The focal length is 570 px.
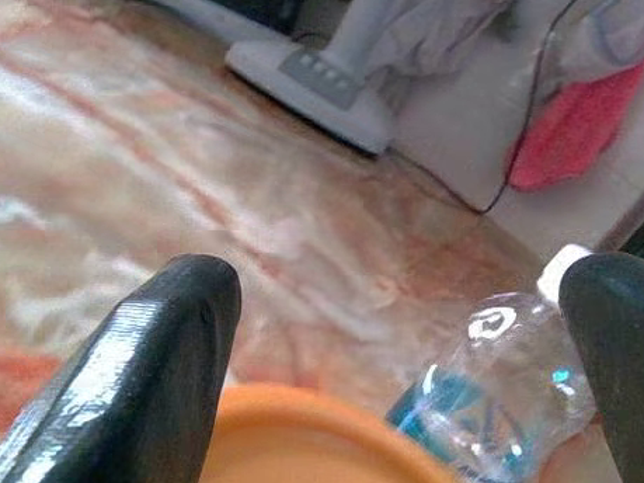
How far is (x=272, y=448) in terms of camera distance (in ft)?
0.52

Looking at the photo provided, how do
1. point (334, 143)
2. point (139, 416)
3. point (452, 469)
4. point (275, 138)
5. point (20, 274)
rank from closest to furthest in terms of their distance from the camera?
point (139, 416) → point (452, 469) → point (20, 274) → point (275, 138) → point (334, 143)

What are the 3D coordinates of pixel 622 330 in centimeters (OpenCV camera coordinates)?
(4.3, 1.3, 7.9)

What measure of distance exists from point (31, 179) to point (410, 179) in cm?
50.9

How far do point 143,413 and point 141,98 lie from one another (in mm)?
449

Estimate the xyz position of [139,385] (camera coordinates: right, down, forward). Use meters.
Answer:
(-0.020, 0.016, 0.064)

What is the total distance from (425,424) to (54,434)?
159 millimetres

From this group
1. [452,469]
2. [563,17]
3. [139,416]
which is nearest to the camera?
[139,416]

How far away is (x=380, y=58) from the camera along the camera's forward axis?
3.232ft

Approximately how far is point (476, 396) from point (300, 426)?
6.0 centimetres

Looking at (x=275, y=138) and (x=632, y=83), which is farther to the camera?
(x=632, y=83)

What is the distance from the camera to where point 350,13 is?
0.79 m

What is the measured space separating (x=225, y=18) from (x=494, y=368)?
91.5 centimetres

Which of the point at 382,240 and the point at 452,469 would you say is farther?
the point at 382,240

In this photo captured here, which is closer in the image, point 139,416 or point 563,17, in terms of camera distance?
point 139,416

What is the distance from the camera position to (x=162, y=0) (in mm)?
883

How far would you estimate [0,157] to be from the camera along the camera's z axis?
308 millimetres

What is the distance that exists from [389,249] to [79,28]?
0.35 m

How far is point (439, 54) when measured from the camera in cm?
97.2

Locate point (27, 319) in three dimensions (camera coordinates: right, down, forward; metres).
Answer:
(-0.113, 0.030, 0.228)

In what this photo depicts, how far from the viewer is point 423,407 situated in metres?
0.20

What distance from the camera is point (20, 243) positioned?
10.31 inches

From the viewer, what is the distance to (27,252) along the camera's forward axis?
0.851ft
